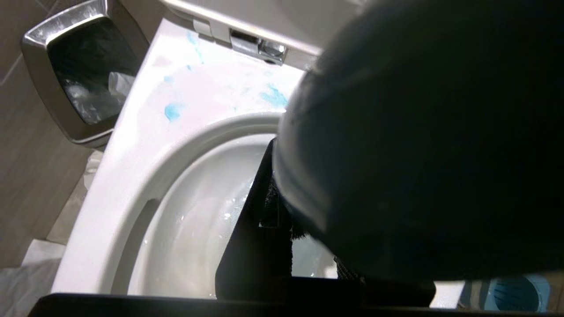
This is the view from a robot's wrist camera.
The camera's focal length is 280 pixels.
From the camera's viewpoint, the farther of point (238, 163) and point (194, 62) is point (238, 163).
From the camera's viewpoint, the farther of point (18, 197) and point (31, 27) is point (18, 197).
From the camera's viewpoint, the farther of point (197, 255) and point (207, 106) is point (197, 255).
